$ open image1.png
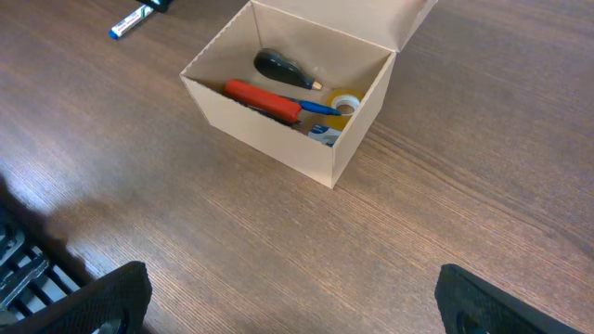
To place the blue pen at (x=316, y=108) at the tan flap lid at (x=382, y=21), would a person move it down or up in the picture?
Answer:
up
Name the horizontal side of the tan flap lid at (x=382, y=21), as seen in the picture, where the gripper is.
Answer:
left
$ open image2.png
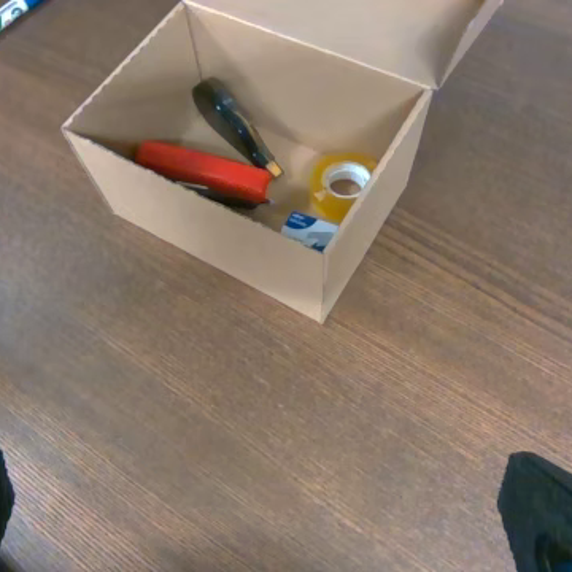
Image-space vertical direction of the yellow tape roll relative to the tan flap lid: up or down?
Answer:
down
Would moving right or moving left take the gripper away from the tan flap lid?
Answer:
left
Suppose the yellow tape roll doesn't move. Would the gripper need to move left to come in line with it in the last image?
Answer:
no
